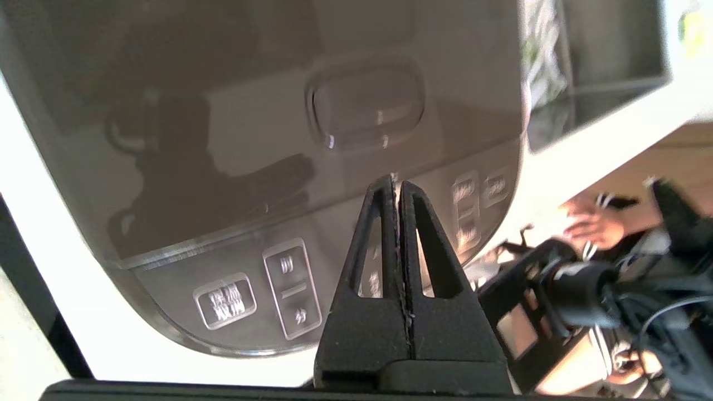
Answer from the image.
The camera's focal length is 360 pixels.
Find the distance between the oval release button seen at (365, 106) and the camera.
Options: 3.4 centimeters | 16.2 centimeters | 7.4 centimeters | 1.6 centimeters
16.2 centimeters
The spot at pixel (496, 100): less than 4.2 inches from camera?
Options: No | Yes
No
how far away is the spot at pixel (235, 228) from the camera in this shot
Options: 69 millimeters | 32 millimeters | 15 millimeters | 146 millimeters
146 millimeters
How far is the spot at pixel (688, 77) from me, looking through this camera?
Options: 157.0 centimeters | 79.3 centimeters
79.3 centimeters
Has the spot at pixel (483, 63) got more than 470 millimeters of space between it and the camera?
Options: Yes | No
No
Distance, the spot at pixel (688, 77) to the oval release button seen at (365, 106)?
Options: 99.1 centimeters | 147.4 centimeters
99.1 centimeters
